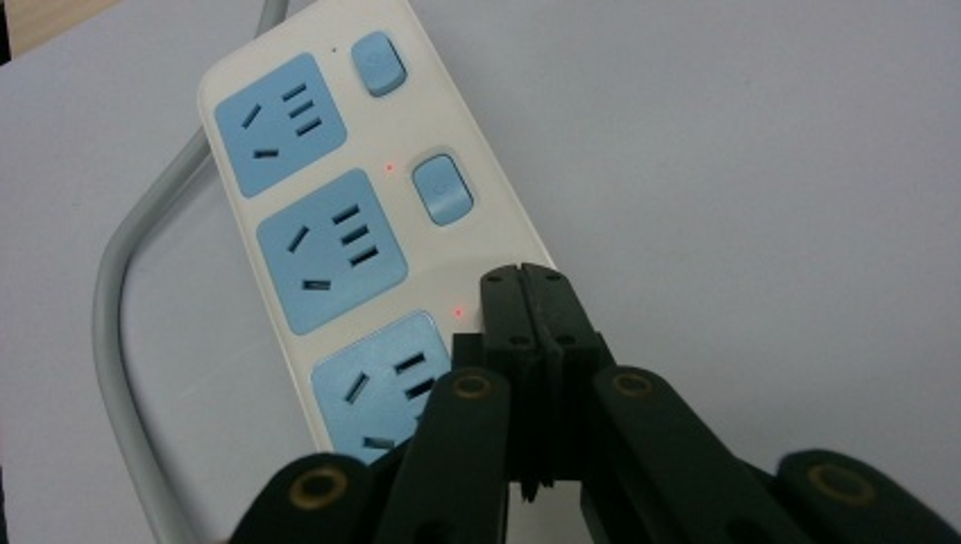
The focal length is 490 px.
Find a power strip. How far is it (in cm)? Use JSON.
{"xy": [379, 209], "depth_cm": 12.6}
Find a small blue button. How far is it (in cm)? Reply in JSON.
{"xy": [379, 62], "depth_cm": 13.5}
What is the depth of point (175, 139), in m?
0.185
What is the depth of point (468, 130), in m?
0.126
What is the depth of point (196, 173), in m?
0.178
